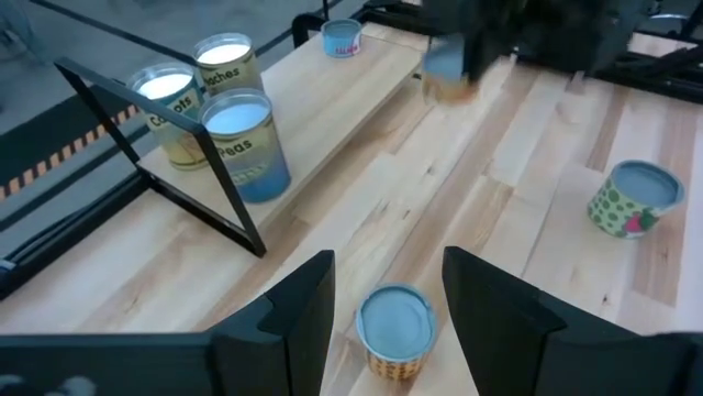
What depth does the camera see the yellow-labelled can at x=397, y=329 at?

11.4 in

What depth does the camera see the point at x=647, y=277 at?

14.2 in

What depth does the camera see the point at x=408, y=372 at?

11.6 in

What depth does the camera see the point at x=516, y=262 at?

14.9 in

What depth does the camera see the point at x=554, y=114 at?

20.8 in

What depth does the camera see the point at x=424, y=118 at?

21.1 in

